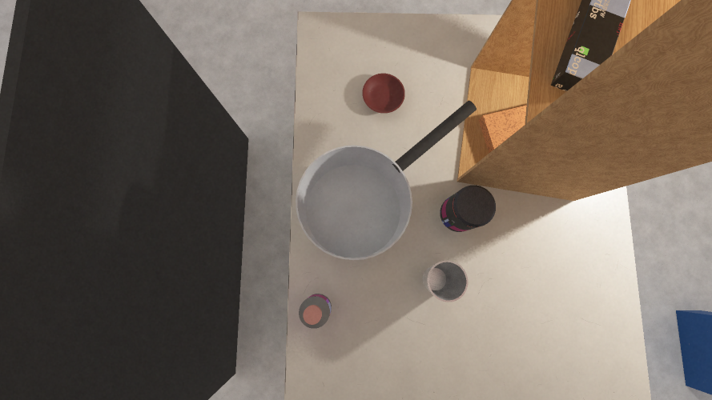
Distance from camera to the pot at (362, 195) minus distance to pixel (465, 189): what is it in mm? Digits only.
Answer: 102
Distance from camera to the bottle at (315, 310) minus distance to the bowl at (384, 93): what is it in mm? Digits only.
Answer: -184
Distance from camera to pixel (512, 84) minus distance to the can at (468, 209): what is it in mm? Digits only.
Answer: 154
